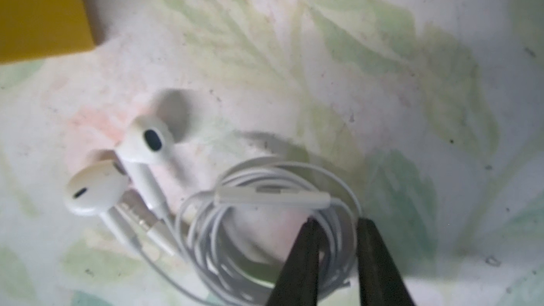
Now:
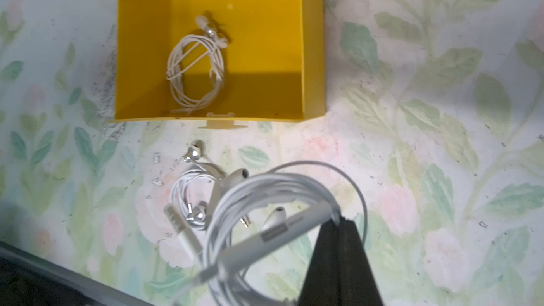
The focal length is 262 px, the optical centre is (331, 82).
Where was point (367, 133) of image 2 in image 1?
[227, 91]
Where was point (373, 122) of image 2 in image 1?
[239, 60]
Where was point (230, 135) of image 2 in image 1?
out of view
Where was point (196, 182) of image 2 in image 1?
out of view
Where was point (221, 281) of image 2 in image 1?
moved
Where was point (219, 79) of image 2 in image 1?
out of view
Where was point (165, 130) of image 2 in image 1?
out of view
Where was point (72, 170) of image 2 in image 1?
out of view
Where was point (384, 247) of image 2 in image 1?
out of view
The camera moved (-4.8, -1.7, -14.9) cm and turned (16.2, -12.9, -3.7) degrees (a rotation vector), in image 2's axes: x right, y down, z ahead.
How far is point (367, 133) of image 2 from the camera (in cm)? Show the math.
Match in image 1: (227, 91)
Lens distortion: small
Without the rotation = (227, 91) rotated by (-16.2, 12.9, 3.7) degrees = (285, 160)
Shift in x = 285 - 367 = -82 px
Pixels from centre = 285 - 331 = -46 px
Depth = (focal length * move right - pixels from centre * move ahead) / shift = (262 * (-4.8) - (-46) * (-14.9)) / (-82) = (-1257.6 - 685.4) / (-82) = -1943 / (-82) = 23.7 cm
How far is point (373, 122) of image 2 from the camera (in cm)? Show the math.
Match in image 1: (239, 60)
Lens distortion: small
Without the rotation = (239, 60) rotated by (-16.2, 12.9, 3.7) degrees = (300, 130)
Shift in x = 300 - 373 = -73 px
Pixels from centre = 300 - 331 = -31 px
Depth = (focal length * move right - pixels from centre * move ahead) / shift = (262 * (-4.8) - (-31) * (-14.9)) / (-73) = (-1257.6 - 461.9) / (-73) = -1719.5 / (-73) = 23.6 cm
